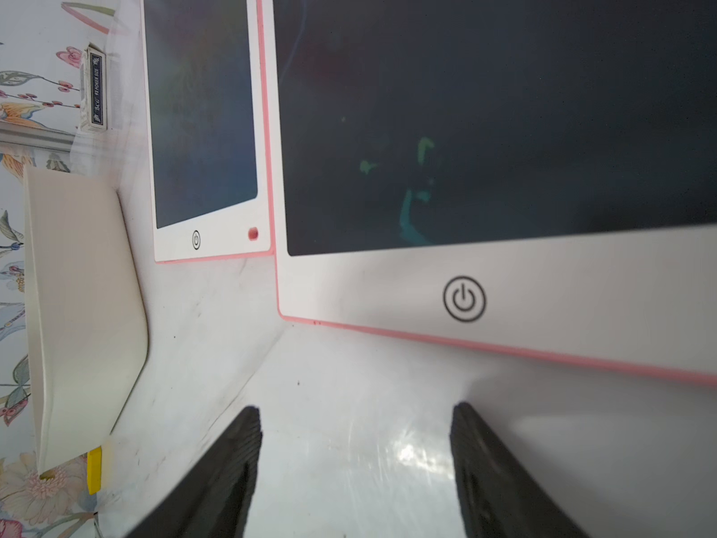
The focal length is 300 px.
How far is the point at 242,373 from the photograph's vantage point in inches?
7.34

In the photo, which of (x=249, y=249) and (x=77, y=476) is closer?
(x=249, y=249)

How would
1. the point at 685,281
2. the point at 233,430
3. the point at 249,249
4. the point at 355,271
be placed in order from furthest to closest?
the point at 249,249 → the point at 355,271 → the point at 233,430 → the point at 685,281

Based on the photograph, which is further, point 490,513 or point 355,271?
point 355,271

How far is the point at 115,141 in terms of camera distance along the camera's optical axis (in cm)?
36.4

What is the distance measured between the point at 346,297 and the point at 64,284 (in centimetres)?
30.2

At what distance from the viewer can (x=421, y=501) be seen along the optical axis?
4.32 inches

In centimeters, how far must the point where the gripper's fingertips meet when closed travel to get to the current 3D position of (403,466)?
3.2

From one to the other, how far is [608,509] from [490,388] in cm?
3.4

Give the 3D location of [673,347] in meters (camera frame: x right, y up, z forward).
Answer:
(0.068, -0.016, 0.066)

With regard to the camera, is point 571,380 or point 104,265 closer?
point 571,380

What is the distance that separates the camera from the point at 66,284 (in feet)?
0.895

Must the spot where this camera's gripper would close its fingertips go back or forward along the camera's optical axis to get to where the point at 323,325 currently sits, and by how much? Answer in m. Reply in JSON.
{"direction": "forward", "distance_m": 0.039}

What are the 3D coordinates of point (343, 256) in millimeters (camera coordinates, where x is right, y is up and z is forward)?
(-7, 5, 124)

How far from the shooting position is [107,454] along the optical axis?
0.489 metres

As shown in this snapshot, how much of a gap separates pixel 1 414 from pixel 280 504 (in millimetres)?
747

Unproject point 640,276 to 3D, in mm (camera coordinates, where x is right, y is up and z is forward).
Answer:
(63, -1, 68)

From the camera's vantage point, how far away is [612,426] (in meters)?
0.074

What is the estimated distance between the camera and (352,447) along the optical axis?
0.130 meters

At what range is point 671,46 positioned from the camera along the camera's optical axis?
0.061m

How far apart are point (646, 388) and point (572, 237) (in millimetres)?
35

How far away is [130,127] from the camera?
31.9cm

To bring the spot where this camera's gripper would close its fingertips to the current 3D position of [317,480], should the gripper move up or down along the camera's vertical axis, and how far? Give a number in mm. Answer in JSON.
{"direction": "down", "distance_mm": 46}

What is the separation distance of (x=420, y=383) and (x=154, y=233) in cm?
26.9

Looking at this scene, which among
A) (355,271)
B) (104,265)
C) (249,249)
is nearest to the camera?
(355,271)

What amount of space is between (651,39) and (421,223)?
0.064 metres

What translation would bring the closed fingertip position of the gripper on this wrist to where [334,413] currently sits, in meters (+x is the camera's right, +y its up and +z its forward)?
(-0.010, -0.012, 0.039)
